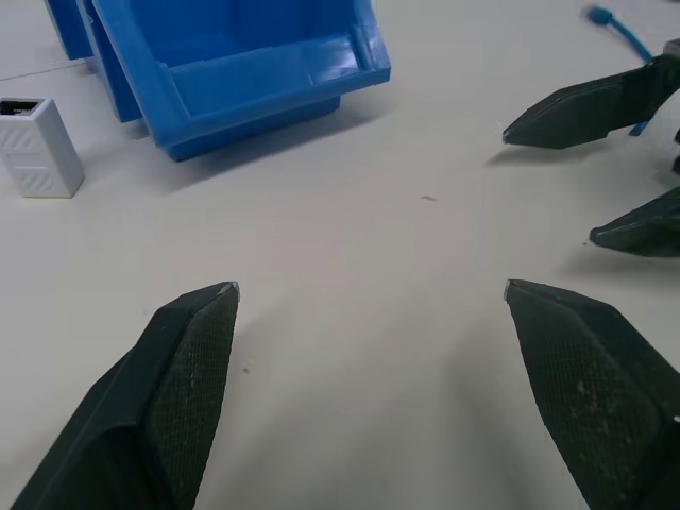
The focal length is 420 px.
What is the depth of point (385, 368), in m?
0.122
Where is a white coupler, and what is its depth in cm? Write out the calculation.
Pixel: (39, 147)
Opposite edges: (42, 98), (42, 198)
Apparent size = 198 - 98 = 100 px
Actual size ≈ 3.9 cm
Depth = focal length × actual size / apparent size = 420 × 3.9 / 100 = 16.4 cm
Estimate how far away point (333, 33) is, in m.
0.207
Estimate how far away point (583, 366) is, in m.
0.072
